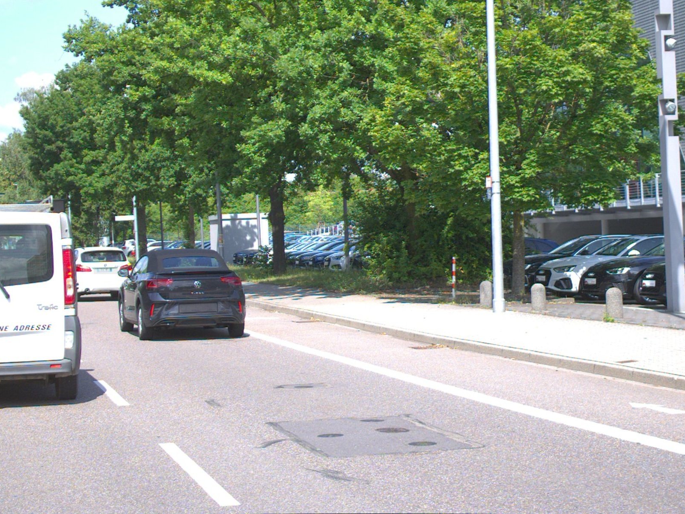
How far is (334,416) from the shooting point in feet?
44.3

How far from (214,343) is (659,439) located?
13.4 m

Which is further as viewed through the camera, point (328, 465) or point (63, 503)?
point (328, 465)

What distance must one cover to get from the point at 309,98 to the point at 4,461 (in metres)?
30.4

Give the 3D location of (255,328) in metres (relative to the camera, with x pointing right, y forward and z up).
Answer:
(-1.44, 24.35, -1.18)

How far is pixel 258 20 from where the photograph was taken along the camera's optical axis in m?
33.7

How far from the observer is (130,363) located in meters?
20.2

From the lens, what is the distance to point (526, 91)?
28313 millimetres

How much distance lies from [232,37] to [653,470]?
89.3 ft

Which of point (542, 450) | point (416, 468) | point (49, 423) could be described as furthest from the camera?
point (49, 423)

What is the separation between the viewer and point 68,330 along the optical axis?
14143 millimetres

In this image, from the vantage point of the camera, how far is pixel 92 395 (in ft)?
48.5

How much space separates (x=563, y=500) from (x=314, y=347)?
1393cm

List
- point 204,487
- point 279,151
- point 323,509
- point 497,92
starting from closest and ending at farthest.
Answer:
point 323,509
point 204,487
point 497,92
point 279,151

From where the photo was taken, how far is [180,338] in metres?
24.9

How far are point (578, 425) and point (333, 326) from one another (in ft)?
51.0

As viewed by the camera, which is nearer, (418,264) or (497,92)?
(497,92)

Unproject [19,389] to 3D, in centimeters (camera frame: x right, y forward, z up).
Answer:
(-324, 1474, -131)

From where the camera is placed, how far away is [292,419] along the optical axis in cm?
1325

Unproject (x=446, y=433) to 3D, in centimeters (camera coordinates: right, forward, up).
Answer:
(85, 1199, -143)

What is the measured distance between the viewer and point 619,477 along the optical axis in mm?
9370

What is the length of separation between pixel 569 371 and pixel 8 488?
903 cm

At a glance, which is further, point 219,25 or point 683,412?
point 219,25
